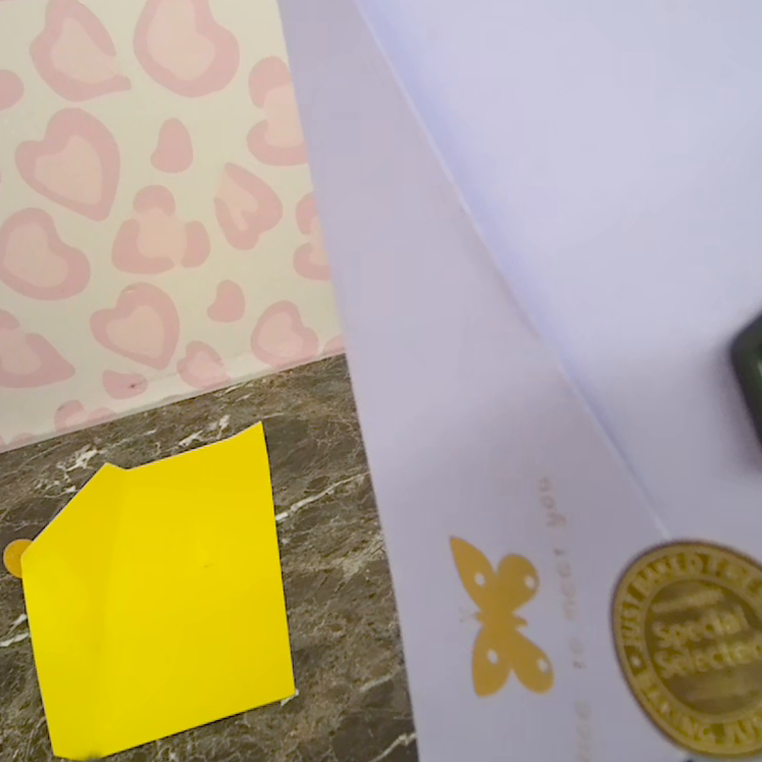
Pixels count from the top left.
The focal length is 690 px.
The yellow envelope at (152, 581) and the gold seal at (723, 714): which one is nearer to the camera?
the gold seal
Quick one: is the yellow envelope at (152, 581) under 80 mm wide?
no
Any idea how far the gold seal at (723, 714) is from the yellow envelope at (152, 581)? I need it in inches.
15.6 in
